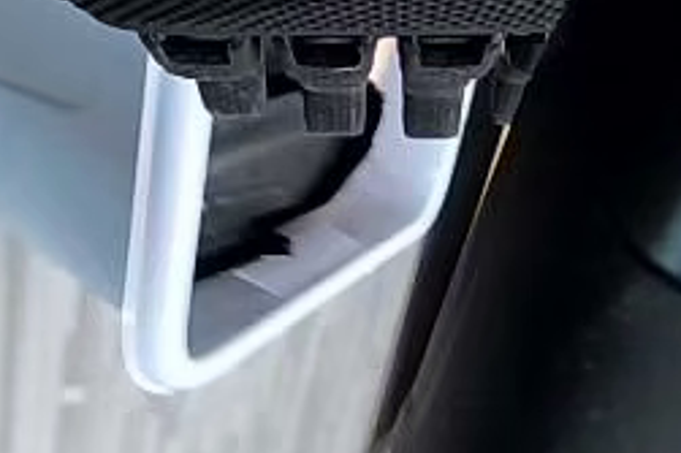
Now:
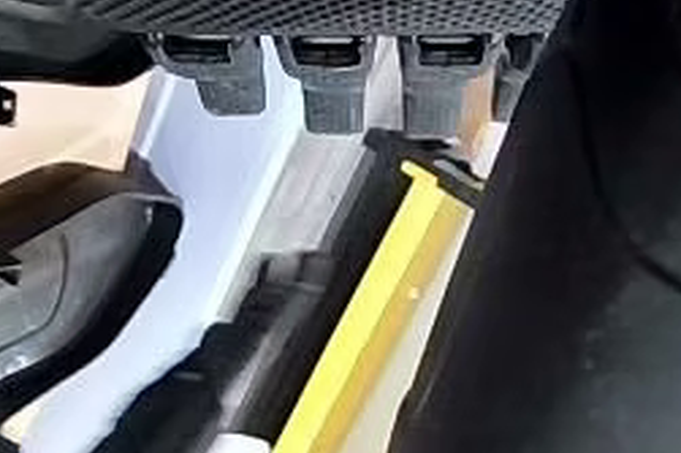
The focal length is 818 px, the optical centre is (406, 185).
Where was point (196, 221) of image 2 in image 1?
out of view
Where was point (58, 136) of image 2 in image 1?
out of view
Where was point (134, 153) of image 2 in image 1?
out of view
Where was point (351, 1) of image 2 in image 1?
on the gripper
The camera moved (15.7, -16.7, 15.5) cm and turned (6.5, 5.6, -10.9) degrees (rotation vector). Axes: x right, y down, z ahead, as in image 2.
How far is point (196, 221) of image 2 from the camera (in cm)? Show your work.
Same point in image 1: out of view, so can't triangulate
Depth by eye ≈ 53.1 cm
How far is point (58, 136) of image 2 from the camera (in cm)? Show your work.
Same point in image 1: out of view, so can't triangulate
Depth by eye ≈ 41.7 cm
